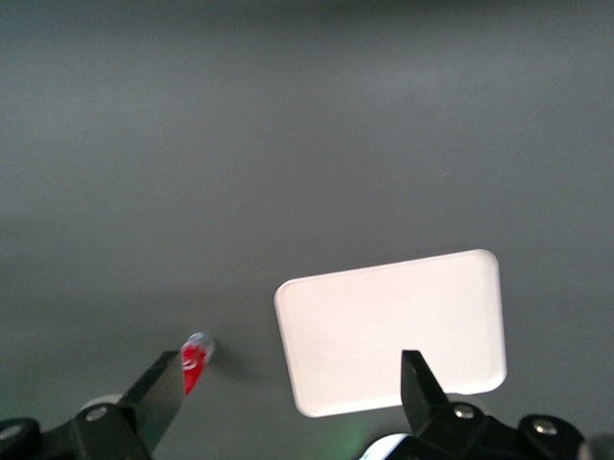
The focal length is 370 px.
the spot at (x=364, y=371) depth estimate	66.2 cm
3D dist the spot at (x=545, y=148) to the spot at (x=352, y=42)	35.0 cm
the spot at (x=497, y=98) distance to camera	57.6 cm
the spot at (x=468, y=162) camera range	59.4 cm
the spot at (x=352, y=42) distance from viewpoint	56.3 cm
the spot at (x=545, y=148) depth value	58.9 cm
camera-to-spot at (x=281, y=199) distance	60.8 cm
